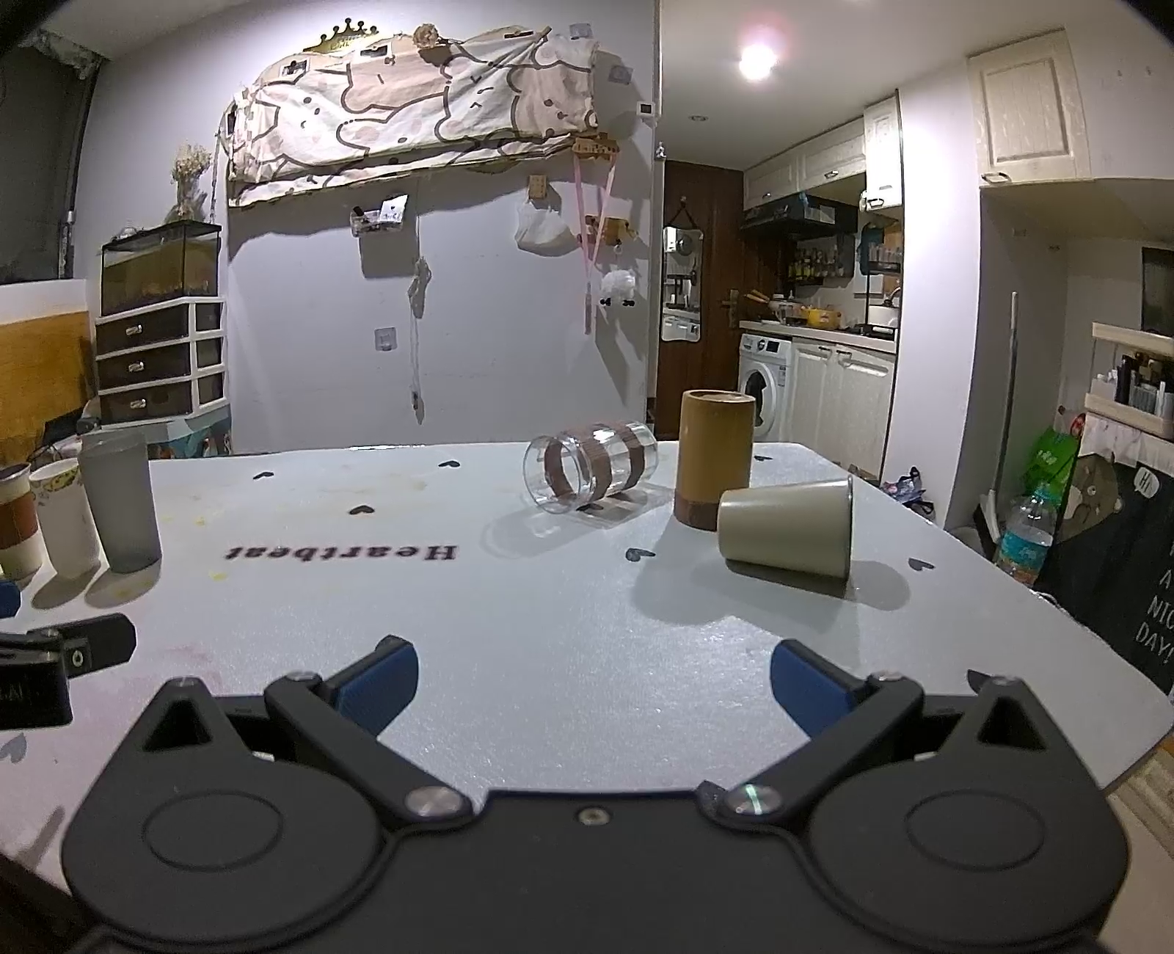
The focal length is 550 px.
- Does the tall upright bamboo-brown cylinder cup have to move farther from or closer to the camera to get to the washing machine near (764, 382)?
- farther
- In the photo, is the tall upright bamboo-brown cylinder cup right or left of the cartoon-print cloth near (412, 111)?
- right
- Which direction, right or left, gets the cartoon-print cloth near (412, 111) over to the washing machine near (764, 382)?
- right
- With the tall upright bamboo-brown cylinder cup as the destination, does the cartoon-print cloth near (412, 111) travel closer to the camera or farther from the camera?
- closer
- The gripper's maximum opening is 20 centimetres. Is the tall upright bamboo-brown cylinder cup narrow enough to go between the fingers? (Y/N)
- Y
